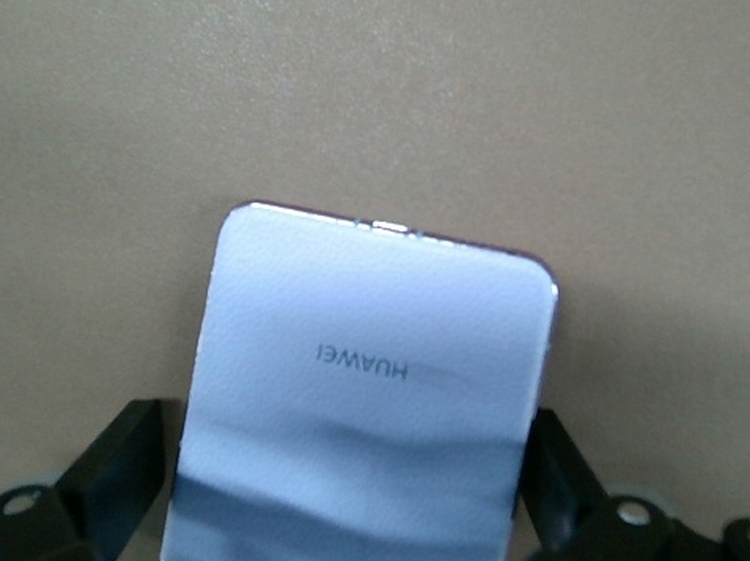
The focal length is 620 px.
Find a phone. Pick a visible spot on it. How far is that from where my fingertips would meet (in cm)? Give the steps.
Where the fingertips would meet: at (348, 419), depth ≈ 16.4 cm
Phone: at (370, 358), depth ≈ 13.0 cm
Forward = object depth - fingertip depth = 13.0 - 16.4 = -3.4 cm
Right of the fingertips ≈ 0.7 cm
Down from the fingertips ≈ -2.5 cm
Total distance = √(forward² + right² + down²) = √((-3.4)² + 0.7² + (-2.5)²) = 4.3 cm
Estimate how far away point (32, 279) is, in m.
0.151
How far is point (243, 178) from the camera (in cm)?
14.8
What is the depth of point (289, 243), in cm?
13.2
